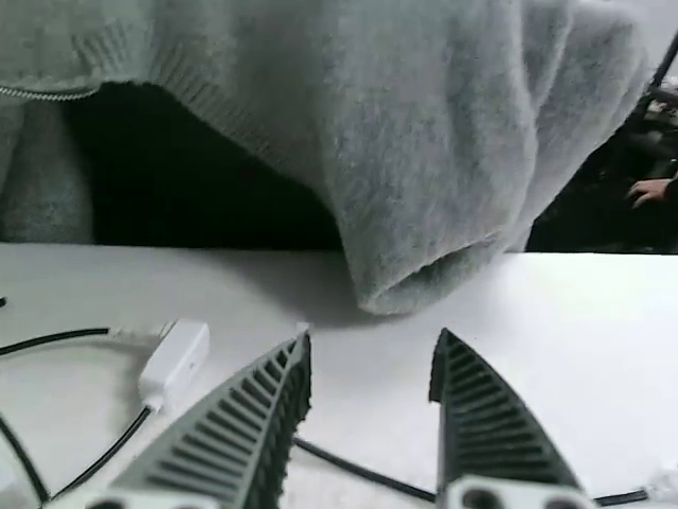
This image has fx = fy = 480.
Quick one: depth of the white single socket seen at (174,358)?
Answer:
26.3 cm
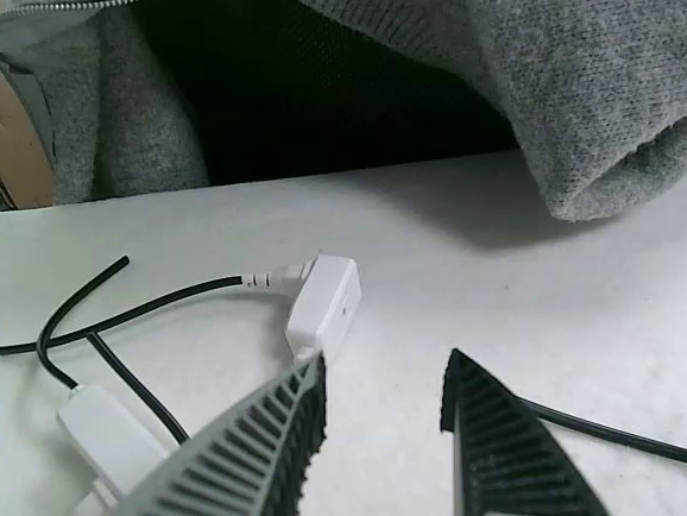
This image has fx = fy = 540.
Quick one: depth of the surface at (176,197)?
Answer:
34.0 cm
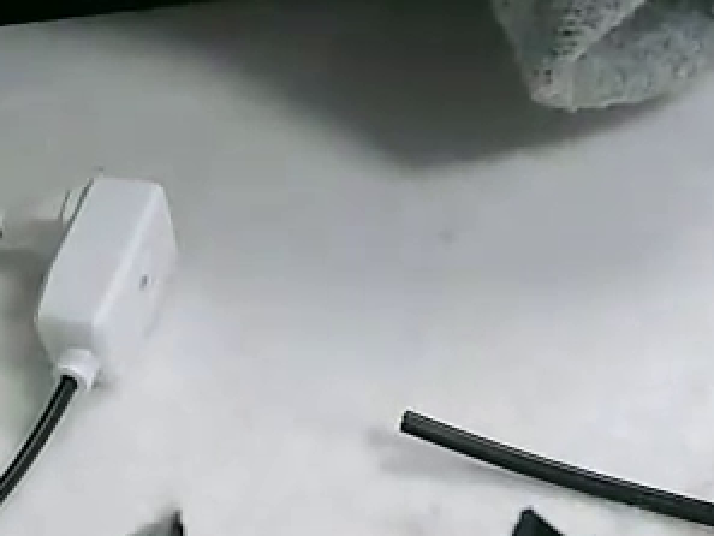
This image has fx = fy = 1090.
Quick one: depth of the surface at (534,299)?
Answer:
27.8 cm
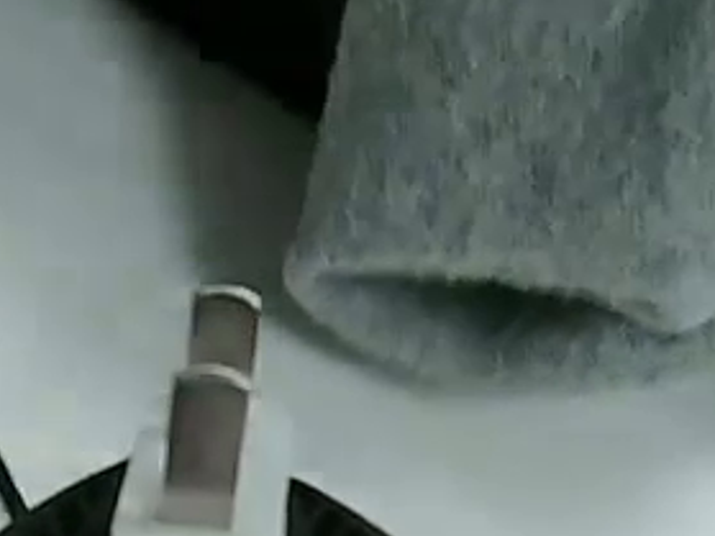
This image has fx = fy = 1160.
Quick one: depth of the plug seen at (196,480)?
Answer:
11.5 cm
